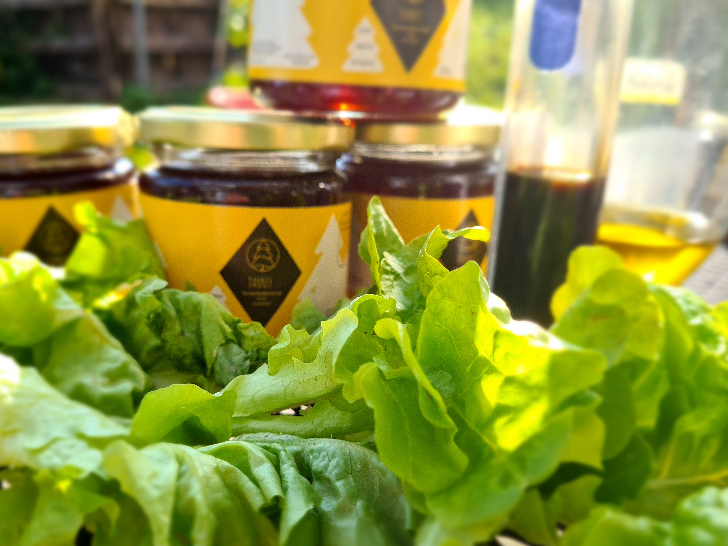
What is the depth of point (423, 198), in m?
0.29
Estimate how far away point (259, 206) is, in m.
0.22
